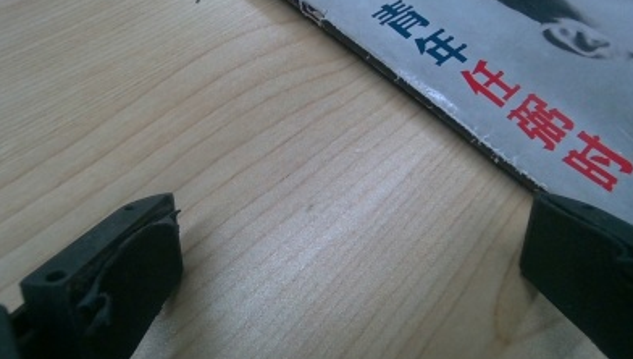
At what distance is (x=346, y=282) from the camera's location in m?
0.09

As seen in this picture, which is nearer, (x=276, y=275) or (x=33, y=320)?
(x=33, y=320)

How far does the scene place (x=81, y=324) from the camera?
53 mm

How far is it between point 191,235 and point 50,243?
4.0 cm

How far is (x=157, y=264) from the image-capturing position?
7.2 cm

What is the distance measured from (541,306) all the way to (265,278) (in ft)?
0.24

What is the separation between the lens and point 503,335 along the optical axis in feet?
0.29

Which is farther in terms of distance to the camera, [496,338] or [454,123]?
[454,123]

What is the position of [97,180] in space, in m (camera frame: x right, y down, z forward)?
(-0.068, 0.000, 0.108)

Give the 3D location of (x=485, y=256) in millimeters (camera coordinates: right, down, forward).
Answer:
(47, 21, 98)

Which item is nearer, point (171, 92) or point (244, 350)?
point (244, 350)

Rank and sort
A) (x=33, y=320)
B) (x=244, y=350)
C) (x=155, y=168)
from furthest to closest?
(x=155, y=168)
(x=244, y=350)
(x=33, y=320)

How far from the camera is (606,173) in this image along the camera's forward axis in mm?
105

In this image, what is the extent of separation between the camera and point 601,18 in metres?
0.13

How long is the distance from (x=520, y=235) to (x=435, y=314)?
0.115ft

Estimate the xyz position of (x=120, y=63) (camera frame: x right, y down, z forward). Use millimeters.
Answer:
(-73, -43, 130)

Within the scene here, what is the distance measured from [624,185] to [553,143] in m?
0.02

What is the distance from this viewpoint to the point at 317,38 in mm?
136

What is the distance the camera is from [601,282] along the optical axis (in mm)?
65

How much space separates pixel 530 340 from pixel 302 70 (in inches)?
4.26

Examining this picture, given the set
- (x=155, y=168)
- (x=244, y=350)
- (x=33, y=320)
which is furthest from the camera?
(x=155, y=168)

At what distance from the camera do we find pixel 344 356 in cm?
8.6

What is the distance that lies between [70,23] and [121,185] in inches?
3.22
